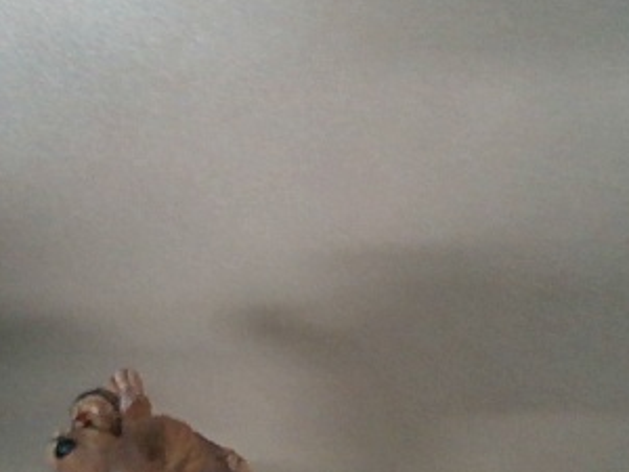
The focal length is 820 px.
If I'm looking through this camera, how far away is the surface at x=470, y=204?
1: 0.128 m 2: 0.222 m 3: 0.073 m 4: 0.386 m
2

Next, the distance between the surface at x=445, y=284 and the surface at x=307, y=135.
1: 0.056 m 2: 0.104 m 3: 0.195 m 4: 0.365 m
1

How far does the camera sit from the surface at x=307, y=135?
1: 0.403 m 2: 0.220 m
2

